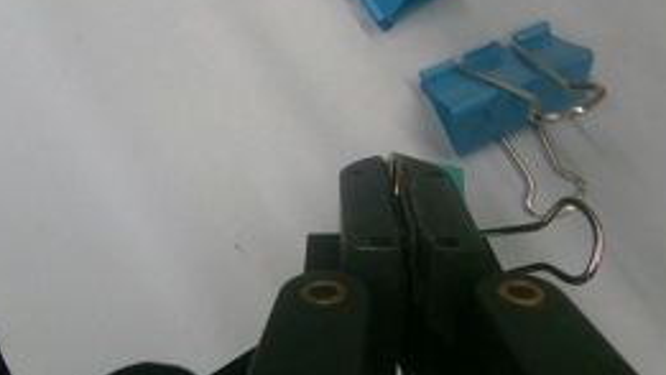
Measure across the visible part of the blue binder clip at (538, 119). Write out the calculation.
Actual size ~ 4.8 cm
Opposite edges: (459, 152), (603, 93)
Size in the image = sqrt((603 - 459)**2 + (152 - 93)**2) = 156 px
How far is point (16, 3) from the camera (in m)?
0.193
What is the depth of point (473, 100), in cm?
15.2
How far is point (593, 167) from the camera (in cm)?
16.2
